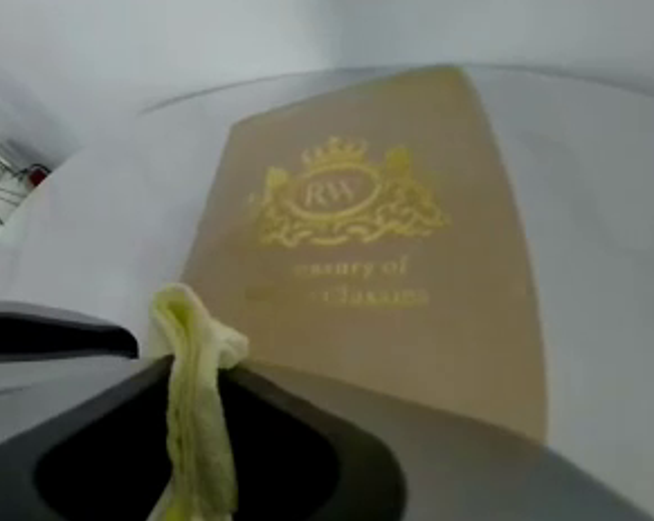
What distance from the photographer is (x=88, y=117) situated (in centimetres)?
58.1

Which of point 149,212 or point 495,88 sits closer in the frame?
point 495,88

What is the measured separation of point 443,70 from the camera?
0.581 feet

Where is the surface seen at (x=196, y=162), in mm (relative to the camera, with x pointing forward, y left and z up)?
(286, 116, 88)

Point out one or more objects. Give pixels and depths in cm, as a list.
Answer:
- folded yellow cloth (196, 470): 9.5 cm

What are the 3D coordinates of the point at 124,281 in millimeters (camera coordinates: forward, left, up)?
(246, 161, -23)

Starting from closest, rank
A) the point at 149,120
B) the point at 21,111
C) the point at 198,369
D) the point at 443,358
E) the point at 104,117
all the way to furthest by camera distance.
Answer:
the point at 198,369, the point at 443,358, the point at 149,120, the point at 104,117, the point at 21,111

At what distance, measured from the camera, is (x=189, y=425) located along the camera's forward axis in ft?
0.308

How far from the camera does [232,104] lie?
1.027 ft

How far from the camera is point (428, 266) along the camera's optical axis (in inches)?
5.39

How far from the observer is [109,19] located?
28.3 centimetres

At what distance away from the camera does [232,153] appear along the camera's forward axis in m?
0.212

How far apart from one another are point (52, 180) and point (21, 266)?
0.169 m

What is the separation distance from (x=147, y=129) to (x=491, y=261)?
396mm

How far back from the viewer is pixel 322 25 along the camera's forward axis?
239mm

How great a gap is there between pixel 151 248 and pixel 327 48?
228 mm

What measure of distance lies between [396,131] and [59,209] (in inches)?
16.49
